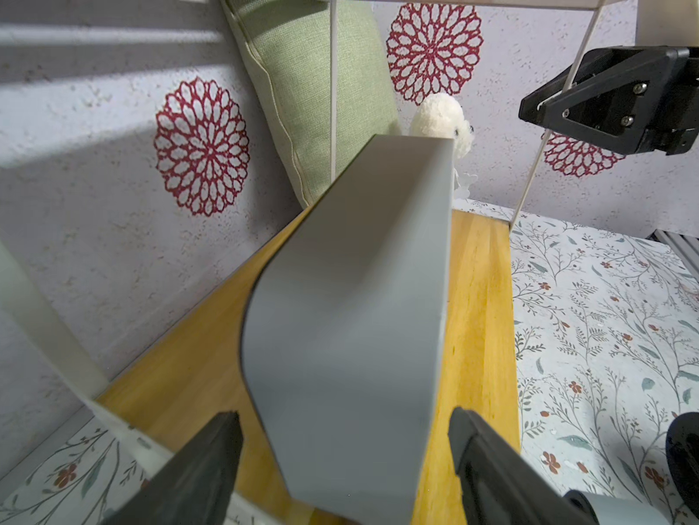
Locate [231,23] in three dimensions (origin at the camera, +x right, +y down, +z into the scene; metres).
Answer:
(-0.142, -0.271, 0.353)

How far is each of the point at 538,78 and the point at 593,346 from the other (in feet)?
1.649

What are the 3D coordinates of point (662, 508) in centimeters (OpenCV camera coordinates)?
(27.9, 20.4, 26.0)

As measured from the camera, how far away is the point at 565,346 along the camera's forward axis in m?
0.387

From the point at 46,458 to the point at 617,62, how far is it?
1.913 feet

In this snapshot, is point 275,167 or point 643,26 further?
point 275,167

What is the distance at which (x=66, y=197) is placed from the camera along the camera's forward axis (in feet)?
0.886

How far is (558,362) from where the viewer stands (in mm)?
368

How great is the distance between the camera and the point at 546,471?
276mm

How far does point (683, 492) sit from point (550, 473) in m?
0.114

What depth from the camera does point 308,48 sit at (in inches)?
15.29

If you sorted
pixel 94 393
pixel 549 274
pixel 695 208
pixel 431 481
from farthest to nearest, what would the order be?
pixel 695 208 → pixel 549 274 → pixel 94 393 → pixel 431 481

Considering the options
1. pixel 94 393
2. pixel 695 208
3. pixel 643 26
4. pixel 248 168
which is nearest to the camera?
pixel 94 393

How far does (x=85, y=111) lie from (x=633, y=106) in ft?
1.480

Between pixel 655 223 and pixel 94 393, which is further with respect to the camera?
pixel 655 223

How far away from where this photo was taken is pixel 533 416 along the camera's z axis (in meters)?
0.315

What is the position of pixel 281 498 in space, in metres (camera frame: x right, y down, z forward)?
(-0.028, 0.091, 0.121)

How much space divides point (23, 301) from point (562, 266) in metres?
0.653

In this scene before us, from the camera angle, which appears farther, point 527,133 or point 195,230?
point 527,133

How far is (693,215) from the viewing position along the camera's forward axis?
23.86 inches

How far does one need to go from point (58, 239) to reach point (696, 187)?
1.025 metres

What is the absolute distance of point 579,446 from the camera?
0.966 feet

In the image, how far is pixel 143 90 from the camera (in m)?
0.300
